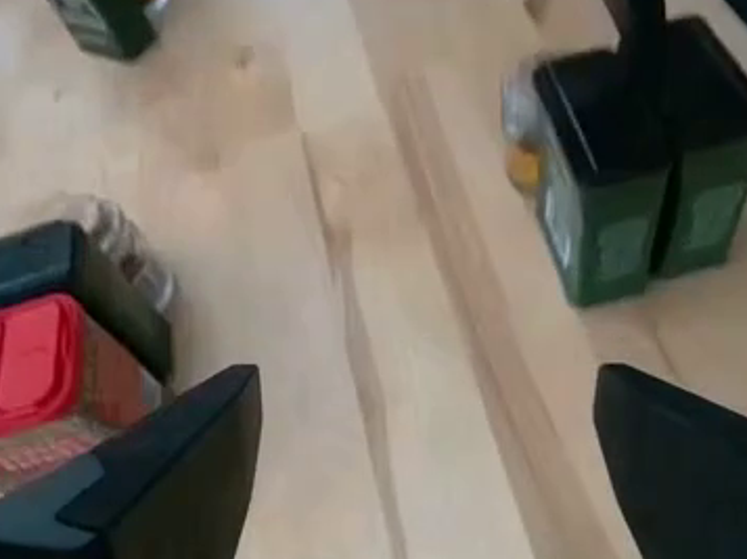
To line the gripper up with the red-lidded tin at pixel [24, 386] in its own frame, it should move 4.6 in to the left and 1.9 in down.
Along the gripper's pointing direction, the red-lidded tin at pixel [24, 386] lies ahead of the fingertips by 3.7 in.
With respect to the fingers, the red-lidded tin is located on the left.
